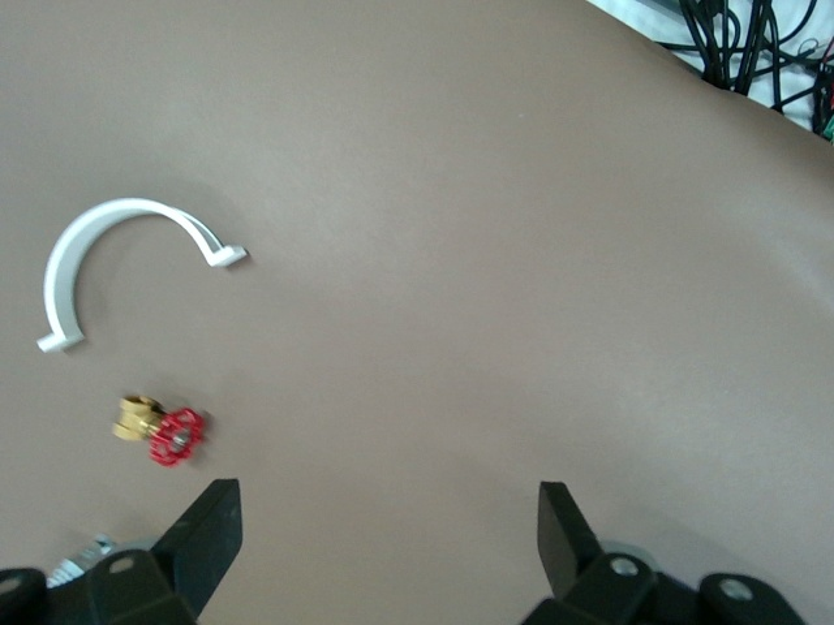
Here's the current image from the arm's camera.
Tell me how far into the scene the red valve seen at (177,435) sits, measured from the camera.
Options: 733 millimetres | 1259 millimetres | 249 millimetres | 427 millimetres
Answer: 427 millimetres
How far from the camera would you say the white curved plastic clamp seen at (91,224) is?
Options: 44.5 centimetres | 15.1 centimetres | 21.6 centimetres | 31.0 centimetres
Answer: 44.5 centimetres
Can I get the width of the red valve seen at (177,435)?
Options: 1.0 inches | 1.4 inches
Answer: 1.4 inches
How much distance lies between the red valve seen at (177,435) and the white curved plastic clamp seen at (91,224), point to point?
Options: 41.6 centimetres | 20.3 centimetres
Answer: 20.3 centimetres
